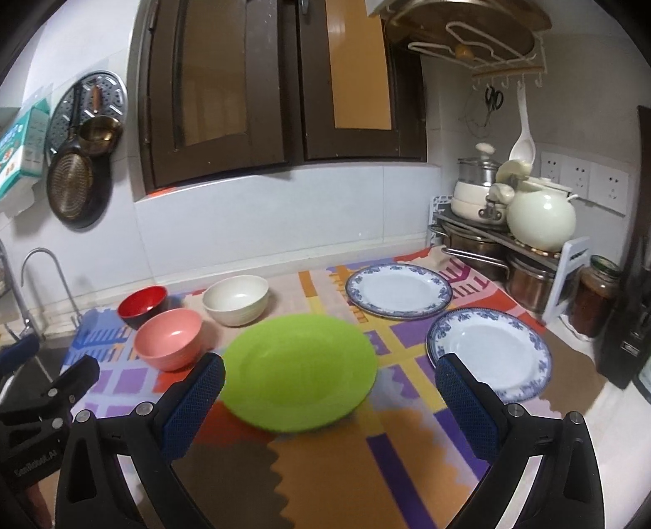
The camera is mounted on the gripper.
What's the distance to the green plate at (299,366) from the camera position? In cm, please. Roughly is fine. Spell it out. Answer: Thirty-three centimetres.
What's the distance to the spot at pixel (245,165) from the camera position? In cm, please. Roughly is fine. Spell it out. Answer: Forty-seven centimetres.
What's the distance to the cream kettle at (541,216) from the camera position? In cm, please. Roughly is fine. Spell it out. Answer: Thirty-one centimetres.
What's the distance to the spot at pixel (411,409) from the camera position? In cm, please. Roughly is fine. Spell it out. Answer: Twenty-five centimetres.
